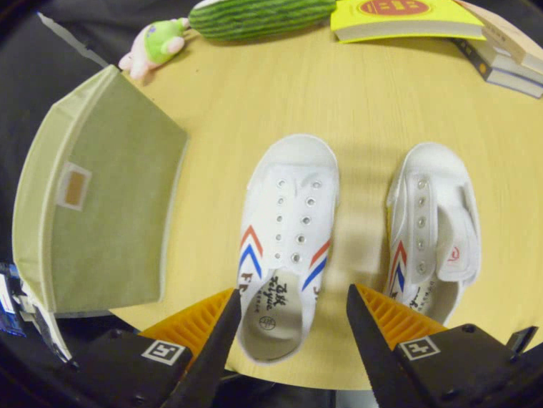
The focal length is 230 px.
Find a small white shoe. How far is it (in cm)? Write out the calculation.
Location: (292, 187)
Endpoints: (240, 241), (326, 256)
Span in the image = √((326 − 240)² + (256 − 241)²) = 87 px
True span ≈ 7.1 cm
Distance = focal length × true span ÷ span in the image = 230 × 7.1 ÷ 87 = 18.8 cm
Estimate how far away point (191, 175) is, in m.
0.293
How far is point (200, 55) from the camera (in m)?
0.384
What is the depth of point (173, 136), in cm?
26.9
